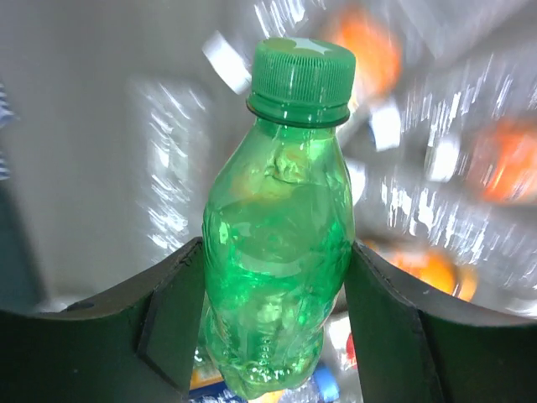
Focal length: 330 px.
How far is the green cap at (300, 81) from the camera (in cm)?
9.6
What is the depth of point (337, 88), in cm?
9.2
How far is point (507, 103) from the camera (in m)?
0.27
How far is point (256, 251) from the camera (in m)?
0.10
